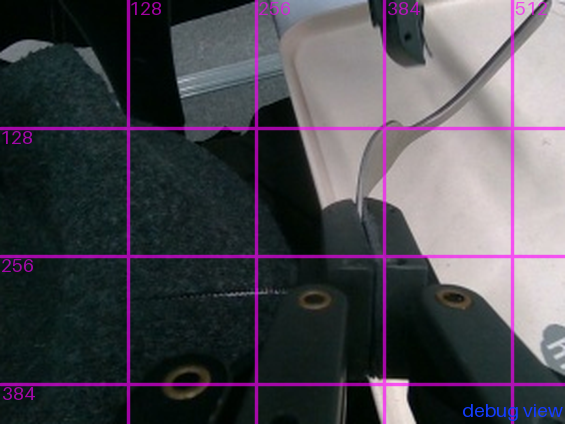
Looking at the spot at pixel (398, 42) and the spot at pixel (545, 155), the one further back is the spot at pixel (545, 155).
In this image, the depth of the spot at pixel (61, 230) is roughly 19.9 centimeters.
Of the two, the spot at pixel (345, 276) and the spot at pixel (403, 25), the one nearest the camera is the spot at pixel (345, 276).
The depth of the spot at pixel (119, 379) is 16.1 centimeters.
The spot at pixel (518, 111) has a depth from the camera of 23.2 centimeters.
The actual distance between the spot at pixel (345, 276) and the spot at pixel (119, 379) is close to 12.1 centimeters.
